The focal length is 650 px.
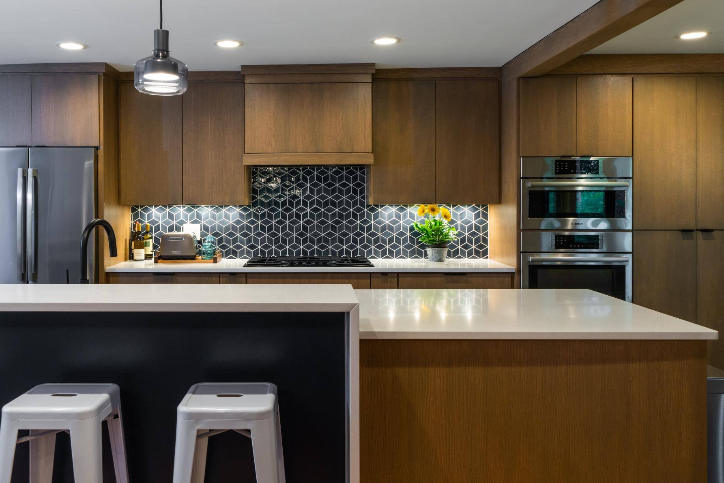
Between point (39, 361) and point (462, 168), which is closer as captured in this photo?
point (39, 361)

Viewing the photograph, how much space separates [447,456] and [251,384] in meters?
0.67

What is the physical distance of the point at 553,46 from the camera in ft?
12.4

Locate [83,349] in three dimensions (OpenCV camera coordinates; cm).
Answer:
(-92, 36, 206)

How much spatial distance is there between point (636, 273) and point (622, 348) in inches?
97.4

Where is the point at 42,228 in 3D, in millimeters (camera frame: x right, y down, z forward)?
(-2086, -89, 4112)

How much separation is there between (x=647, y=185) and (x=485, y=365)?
2.84m

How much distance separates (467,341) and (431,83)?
115 inches

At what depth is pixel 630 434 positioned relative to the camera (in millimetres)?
2092

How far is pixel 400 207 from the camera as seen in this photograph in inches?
196

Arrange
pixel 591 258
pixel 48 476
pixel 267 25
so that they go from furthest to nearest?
pixel 591 258 > pixel 267 25 > pixel 48 476

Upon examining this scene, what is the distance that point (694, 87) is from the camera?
438 cm

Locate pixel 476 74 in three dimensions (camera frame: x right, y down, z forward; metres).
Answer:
(0.79, -1.16, 4.62)

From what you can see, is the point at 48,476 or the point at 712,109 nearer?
the point at 48,476

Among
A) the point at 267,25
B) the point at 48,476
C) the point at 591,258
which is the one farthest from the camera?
the point at 591,258

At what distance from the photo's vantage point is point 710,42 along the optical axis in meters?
4.07

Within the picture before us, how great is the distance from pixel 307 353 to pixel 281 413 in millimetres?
217

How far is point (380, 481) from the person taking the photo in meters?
2.06

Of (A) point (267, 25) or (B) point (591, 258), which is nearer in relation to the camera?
(A) point (267, 25)

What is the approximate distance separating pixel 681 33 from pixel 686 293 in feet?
5.38

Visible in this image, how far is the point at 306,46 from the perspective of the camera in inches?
157

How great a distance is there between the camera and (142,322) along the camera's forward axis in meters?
2.06

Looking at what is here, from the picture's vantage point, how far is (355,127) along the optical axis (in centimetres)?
450
